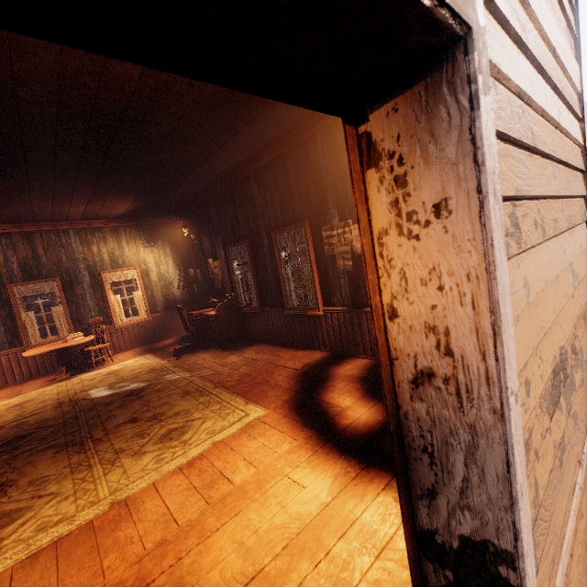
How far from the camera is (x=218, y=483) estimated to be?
2.63 metres

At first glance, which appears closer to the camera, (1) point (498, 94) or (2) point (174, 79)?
(1) point (498, 94)

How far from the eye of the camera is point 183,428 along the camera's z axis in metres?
3.62

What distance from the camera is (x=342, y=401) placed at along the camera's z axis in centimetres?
367

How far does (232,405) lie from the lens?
3994 mm

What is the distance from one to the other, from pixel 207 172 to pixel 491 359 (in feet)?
21.8

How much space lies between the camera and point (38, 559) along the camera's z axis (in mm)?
2184

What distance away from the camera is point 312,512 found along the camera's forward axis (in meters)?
2.17

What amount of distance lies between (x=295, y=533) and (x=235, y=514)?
1.75ft

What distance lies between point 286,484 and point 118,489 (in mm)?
1612

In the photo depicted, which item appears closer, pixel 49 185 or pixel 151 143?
pixel 151 143

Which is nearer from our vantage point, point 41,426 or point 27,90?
point 27,90

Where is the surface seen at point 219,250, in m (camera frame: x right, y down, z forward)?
(-2.01, -1.16, 7.98)

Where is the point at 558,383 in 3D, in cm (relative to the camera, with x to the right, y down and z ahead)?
(143, 49, 159)

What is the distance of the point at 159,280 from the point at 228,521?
8.71 meters

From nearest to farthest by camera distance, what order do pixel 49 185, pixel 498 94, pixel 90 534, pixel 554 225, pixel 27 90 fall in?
pixel 498 94 < pixel 554 225 < pixel 90 534 < pixel 27 90 < pixel 49 185

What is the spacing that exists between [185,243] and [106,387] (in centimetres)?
522

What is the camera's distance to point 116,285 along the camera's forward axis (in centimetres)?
4219

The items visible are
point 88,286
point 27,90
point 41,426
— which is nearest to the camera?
point 27,90

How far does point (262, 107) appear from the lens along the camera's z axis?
13.3 ft

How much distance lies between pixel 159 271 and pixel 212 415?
7.16 m

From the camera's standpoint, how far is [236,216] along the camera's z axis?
7.01m

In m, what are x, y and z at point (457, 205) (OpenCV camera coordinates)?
(0.34, -0.18, 0.61)
